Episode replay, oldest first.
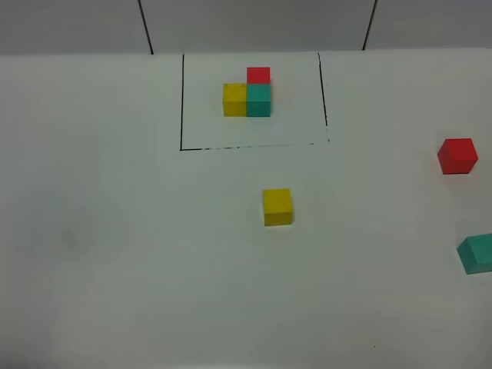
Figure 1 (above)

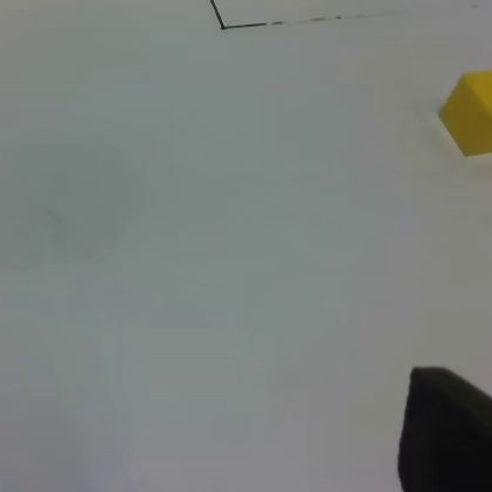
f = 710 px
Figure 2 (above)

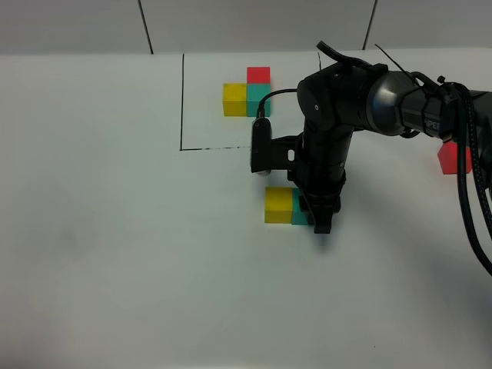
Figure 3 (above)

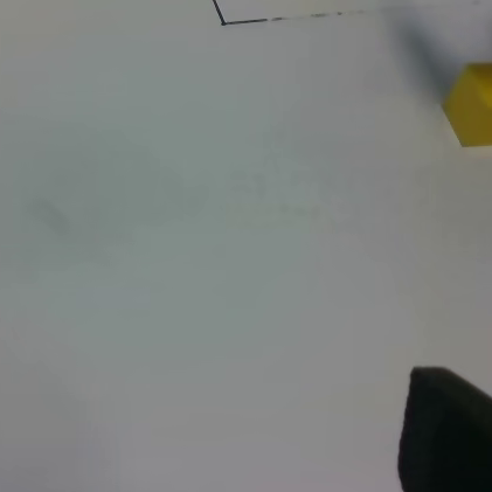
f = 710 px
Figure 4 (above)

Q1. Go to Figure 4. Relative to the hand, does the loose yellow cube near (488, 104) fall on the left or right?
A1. right

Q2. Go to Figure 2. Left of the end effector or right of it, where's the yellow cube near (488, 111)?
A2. right

